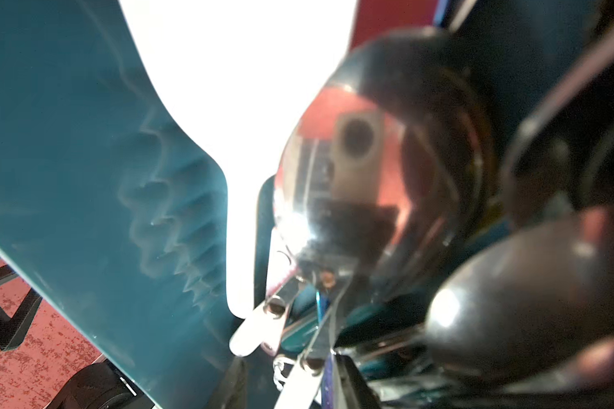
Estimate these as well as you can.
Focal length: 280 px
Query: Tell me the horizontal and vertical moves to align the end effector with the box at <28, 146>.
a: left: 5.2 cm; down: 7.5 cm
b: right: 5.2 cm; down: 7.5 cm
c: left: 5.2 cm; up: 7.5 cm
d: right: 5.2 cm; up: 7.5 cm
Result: c
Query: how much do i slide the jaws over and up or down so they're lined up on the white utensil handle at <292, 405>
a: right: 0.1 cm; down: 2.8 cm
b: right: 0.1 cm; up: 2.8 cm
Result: a
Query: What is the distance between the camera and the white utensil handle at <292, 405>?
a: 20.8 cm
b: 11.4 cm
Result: b
